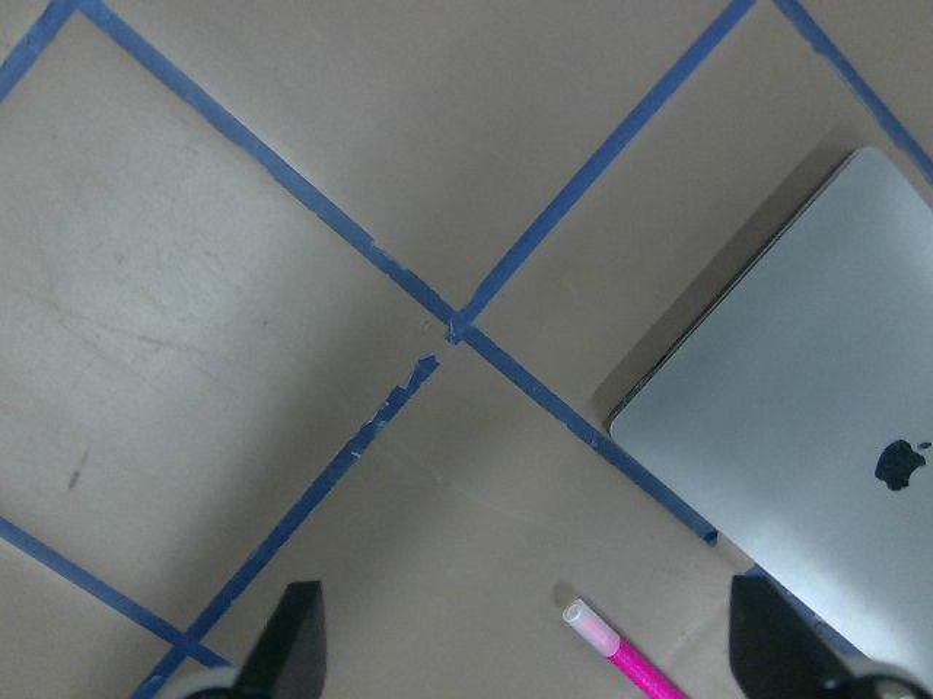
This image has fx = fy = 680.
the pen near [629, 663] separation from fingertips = 290 millimetres
